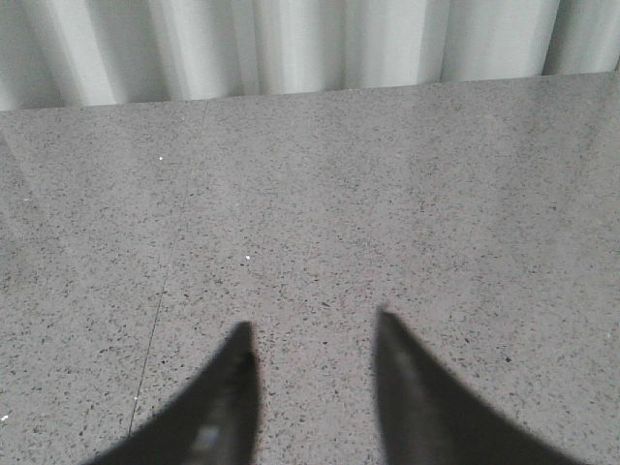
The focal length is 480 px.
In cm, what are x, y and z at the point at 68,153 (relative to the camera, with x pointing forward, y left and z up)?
(52.7, 26.2, 7.4)

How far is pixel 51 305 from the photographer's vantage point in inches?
14.16

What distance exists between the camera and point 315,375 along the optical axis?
0.307 meters

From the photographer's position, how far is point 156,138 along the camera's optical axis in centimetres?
54.6

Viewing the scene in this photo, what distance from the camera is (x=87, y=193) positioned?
18.47 inches

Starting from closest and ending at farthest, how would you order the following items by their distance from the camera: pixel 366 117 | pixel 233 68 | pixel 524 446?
pixel 524 446
pixel 366 117
pixel 233 68

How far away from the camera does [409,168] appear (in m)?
0.483

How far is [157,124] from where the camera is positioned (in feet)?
1.878

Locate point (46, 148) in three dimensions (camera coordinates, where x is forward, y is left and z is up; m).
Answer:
(0.537, 0.290, 0.081)

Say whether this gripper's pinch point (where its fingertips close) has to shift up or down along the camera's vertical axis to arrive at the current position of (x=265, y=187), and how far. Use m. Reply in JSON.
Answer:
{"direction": "up", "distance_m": 0.065}

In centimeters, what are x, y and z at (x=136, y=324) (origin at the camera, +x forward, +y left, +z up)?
(34.3, 12.2, -7.4)

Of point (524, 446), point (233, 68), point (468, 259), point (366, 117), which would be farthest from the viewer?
point (233, 68)

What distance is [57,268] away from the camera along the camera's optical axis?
0.390 metres

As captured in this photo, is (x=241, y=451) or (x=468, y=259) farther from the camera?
(x=468, y=259)

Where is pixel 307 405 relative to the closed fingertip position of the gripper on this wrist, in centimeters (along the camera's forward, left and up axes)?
(17.5, 0.3, -8.0)

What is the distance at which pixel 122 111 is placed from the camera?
1.971 feet

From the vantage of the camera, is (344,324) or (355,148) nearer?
(344,324)

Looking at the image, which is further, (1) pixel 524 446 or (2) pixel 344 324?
(2) pixel 344 324

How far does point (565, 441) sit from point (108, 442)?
26.1 cm

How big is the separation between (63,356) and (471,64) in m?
0.578

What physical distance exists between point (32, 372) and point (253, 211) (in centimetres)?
20.8

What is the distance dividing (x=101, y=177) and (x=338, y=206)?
0.246m

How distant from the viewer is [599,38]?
0.617 meters

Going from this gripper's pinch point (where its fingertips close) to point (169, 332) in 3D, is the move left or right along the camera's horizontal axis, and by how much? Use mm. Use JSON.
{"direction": "left", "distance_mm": 100}

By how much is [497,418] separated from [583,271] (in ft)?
1.141

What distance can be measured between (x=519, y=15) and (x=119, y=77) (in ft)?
1.641

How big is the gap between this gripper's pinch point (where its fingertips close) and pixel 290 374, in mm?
203
